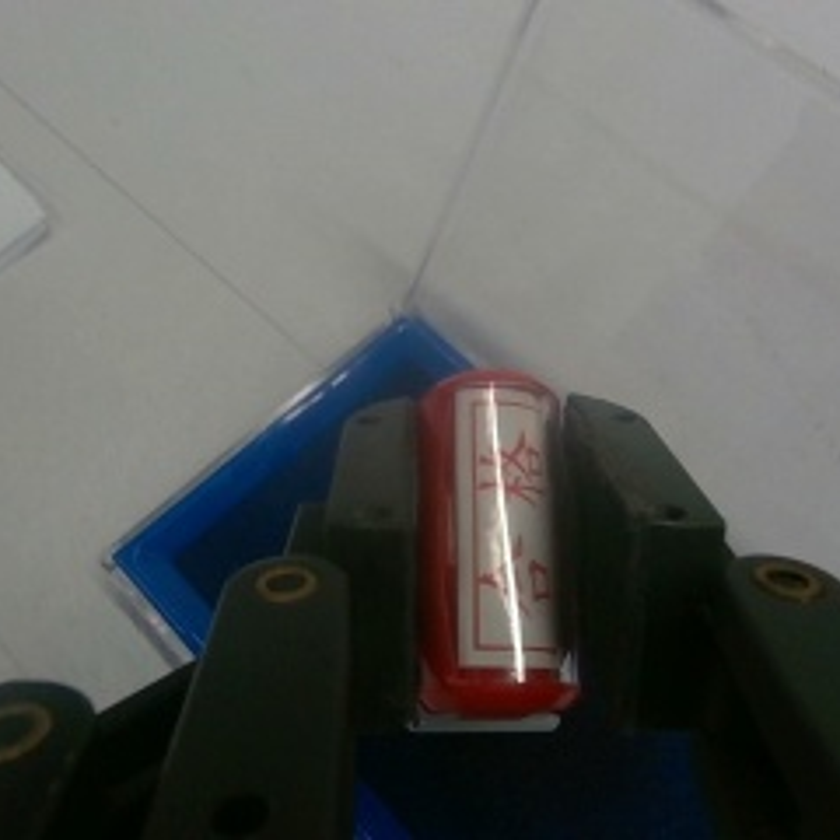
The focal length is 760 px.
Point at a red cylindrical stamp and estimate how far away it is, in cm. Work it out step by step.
Pixel: (498, 663)
Edges: (498, 372), (498, 715)
Apparent span = 715 − 372 = 343 px
Actual span ≈ 3.9 cm
Depth = focal length × actual span / apparent span = 760 × 3.9 / 343 = 8.6 cm
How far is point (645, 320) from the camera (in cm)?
19.6
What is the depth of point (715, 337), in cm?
19.5
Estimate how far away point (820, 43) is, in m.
0.243
